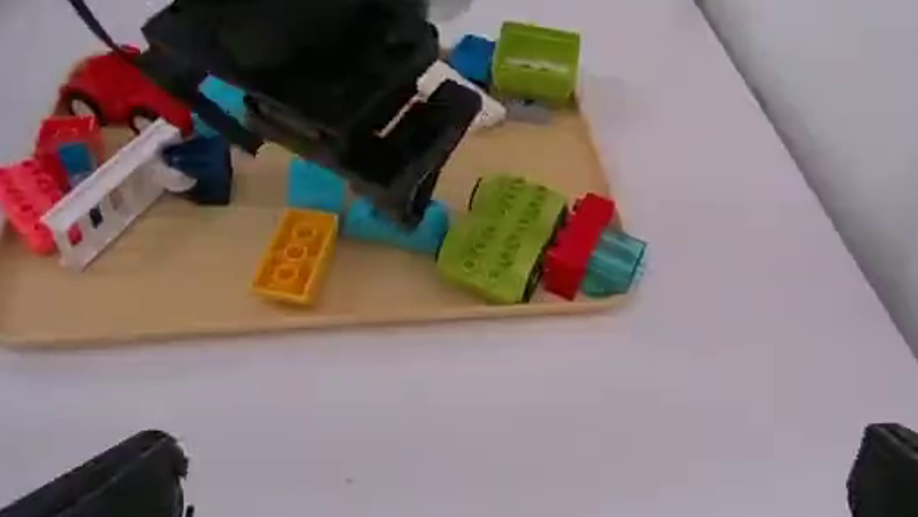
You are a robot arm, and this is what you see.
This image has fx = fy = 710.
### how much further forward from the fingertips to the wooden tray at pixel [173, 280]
About 28.1 cm

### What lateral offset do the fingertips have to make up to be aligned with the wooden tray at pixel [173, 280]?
20.3 cm left

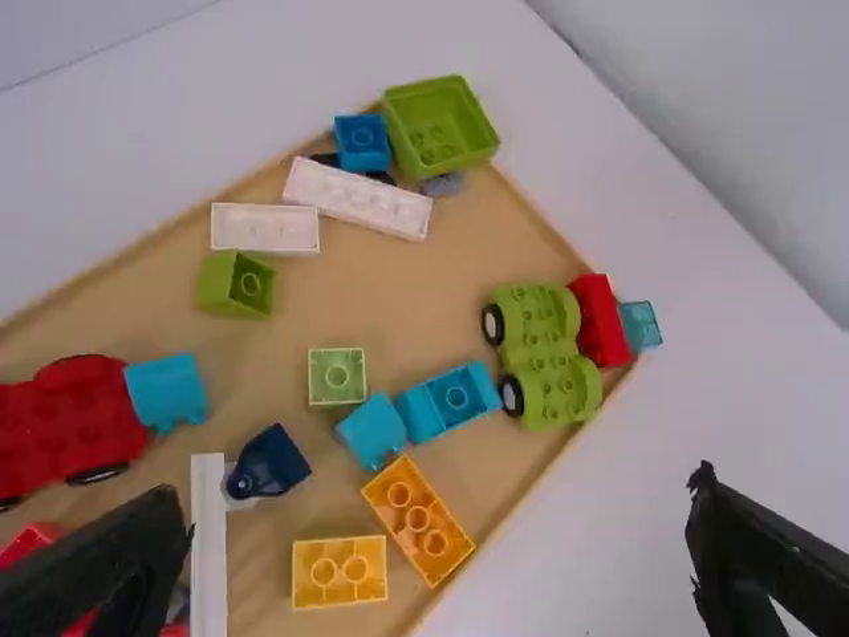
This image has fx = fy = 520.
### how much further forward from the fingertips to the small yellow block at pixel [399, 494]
About 14.6 cm

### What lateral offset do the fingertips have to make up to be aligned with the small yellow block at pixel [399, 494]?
2.1 cm left

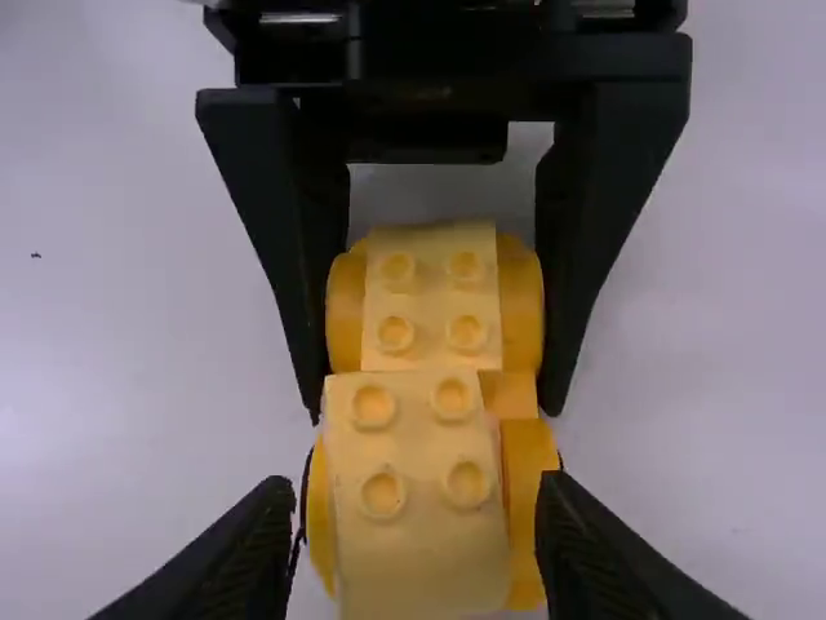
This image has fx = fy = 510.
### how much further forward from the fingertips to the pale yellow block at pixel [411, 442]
About 1.0 cm

